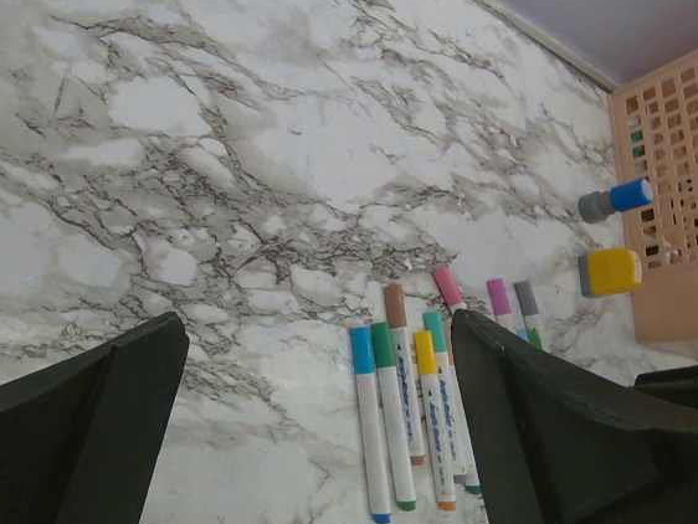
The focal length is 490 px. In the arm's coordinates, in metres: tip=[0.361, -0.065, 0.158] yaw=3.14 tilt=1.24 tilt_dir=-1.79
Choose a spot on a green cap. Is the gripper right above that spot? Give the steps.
Green cap: pixel (381, 335)
Going straight down, the gripper lands at: (184, 362)
Error right in the picture ≈ 0.128 m
Error up in the picture ≈ 0.024 m
Picture right, in the arm's axes = (cos(yaw), sin(yaw)) = (cos(3.14), sin(3.14)) = (-1.000, 0.002)
Picture up, in the arm's axes = (-sin(yaw), cos(yaw)) = (-0.002, -1.000)
Move = error right × picture right + error up × picture up = 0.128 × (-1.000, 0.002) + 0.024 × (-0.002, -1.000) = (-0.128, -0.024) m
New position = tip + move = (0.361, -0.065) + (-0.128, -0.024) = (0.233, -0.089) m
Distance to move = √((-0.128)² + (-0.024)²) = 0.130 m
Lined up (within 0.02 m)? 0.130 ≥ 0.02, so no
